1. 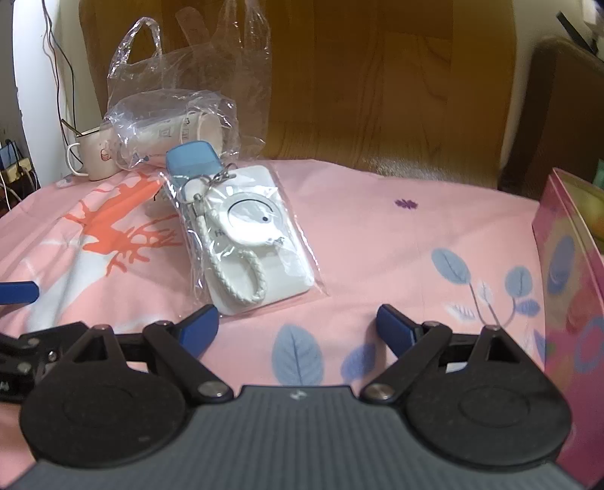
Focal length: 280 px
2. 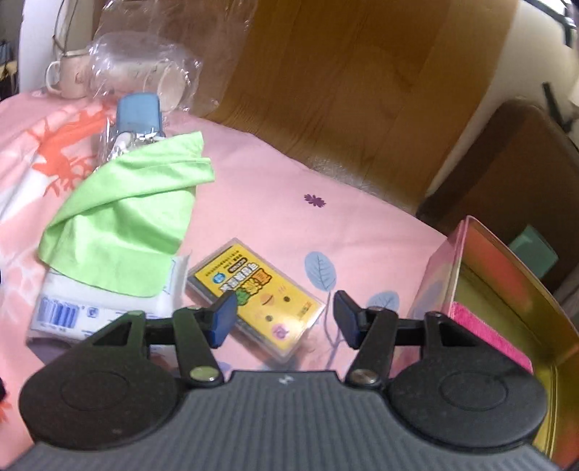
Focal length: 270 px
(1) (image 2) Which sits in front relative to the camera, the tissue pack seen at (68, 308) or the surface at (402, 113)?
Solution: tissue pack seen at (68, 308)
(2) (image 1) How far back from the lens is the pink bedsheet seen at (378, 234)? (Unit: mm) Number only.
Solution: 231
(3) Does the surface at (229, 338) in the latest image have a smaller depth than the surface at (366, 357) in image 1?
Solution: No.
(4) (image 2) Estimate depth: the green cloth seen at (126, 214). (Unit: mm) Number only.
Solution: 169
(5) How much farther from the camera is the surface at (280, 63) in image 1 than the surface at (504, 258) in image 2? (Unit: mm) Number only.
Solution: 81
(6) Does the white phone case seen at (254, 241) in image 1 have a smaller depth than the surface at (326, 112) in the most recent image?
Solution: Yes.
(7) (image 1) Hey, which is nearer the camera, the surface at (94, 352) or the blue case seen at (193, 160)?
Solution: surface at (94, 352)
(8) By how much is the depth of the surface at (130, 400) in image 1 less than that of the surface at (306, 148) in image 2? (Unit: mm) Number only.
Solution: 360
